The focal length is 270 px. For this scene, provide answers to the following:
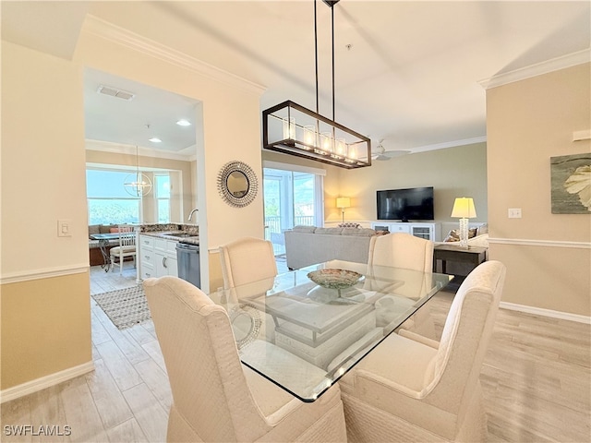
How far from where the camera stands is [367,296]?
75.4 inches

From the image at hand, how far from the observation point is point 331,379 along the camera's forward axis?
40.0 inches

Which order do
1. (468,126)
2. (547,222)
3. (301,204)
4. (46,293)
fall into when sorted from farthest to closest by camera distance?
(301,204)
(468,126)
(547,222)
(46,293)

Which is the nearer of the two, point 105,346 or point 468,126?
point 105,346

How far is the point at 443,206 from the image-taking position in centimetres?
655

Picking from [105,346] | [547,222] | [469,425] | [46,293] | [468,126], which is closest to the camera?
[469,425]

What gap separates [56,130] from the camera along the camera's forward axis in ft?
6.49

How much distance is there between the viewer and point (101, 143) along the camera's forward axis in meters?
5.30

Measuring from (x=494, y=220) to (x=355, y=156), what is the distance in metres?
2.07

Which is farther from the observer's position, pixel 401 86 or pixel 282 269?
pixel 282 269

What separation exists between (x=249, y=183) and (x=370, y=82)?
183 centimetres

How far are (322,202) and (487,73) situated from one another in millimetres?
5001

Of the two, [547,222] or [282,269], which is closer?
[547,222]

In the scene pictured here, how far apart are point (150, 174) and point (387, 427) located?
7.38m

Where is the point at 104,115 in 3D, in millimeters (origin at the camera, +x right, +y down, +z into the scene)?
(-2637, -1462, 3801)

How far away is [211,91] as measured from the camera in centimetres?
285

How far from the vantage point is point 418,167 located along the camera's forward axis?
6.92 m

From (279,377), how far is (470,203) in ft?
12.8

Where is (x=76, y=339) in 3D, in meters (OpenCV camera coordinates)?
(-1.65, 0.89, 2.07)

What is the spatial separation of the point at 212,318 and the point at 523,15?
3.04 meters

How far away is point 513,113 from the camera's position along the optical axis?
3.09 meters

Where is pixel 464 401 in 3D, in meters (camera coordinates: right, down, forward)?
(0.60, 0.65, 0.99)

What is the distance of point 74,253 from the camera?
6.77 ft
